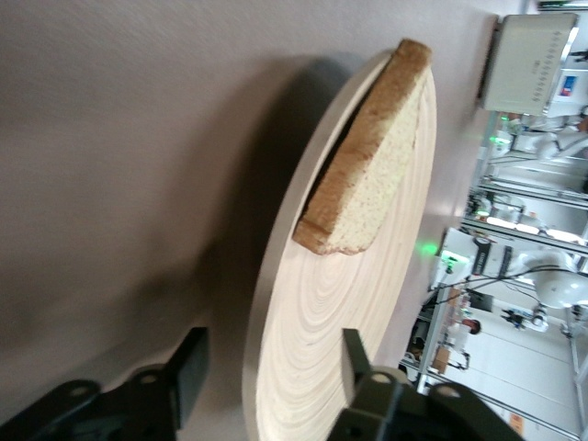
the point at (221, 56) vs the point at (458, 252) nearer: the point at (221, 56)
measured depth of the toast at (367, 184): 7.8 in
